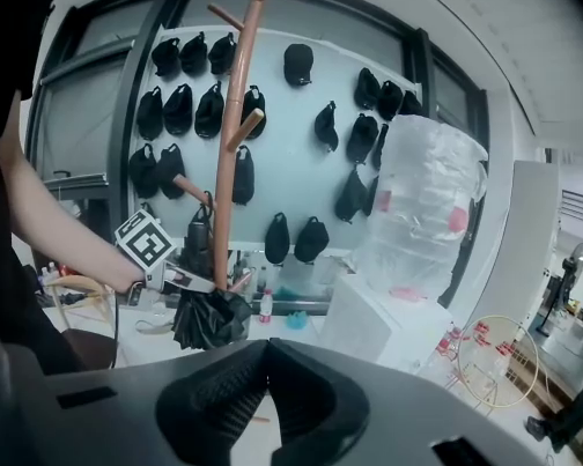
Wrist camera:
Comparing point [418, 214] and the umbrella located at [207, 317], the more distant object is point [418, 214].
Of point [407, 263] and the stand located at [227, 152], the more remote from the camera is point [407, 263].
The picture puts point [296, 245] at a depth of 95.0 cm.
